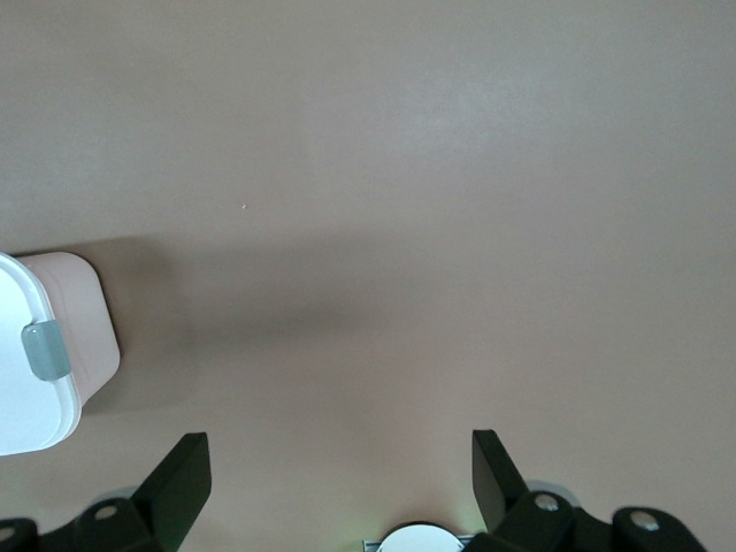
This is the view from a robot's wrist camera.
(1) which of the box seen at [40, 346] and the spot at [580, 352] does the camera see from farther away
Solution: the spot at [580, 352]
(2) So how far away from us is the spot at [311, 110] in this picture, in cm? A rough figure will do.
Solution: 55 centimeters
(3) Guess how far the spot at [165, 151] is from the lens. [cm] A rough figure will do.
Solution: 57 centimeters
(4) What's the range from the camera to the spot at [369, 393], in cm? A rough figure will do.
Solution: 65 centimeters
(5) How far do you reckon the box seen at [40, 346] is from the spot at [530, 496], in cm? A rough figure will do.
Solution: 54 centimeters
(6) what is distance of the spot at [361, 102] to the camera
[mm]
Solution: 550 millimeters
